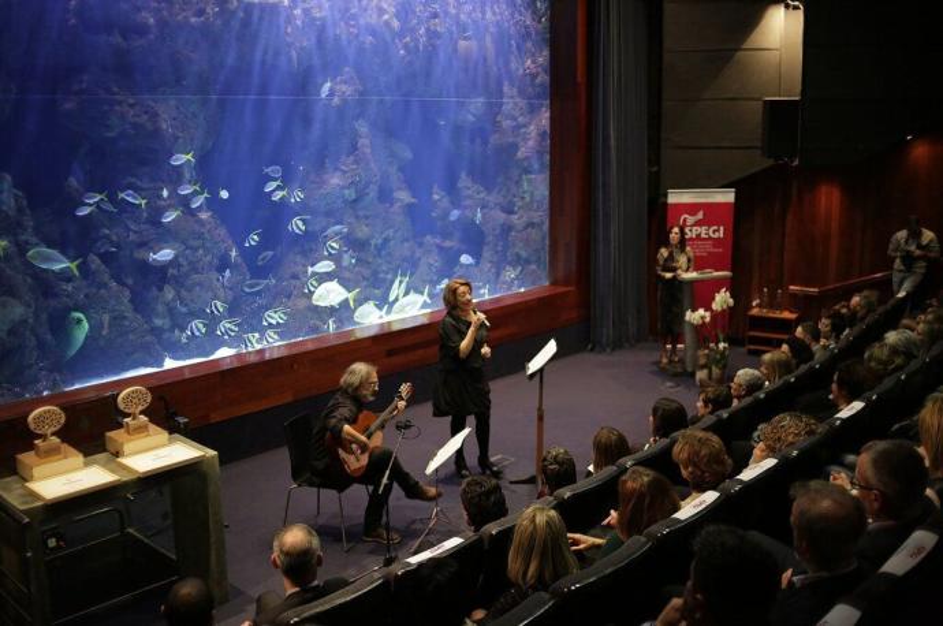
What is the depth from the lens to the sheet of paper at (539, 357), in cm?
499.6
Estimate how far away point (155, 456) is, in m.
4.25
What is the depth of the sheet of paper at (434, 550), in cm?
304.4
